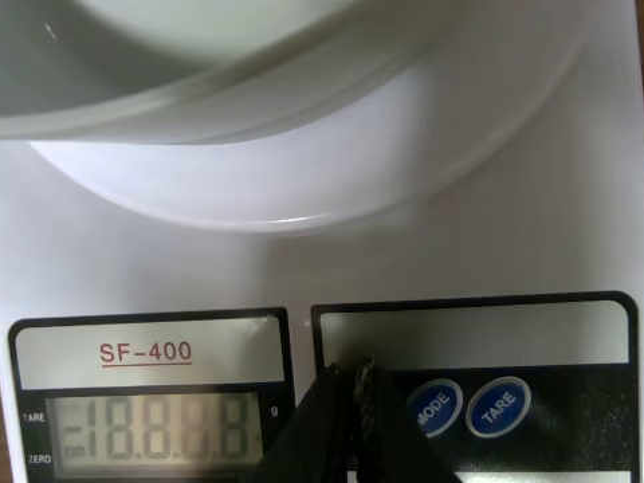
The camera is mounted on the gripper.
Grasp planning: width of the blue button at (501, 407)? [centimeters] 1.6
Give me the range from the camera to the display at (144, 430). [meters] 0.102
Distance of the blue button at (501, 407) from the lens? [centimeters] 9.4
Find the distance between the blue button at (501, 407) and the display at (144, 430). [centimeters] 8.2
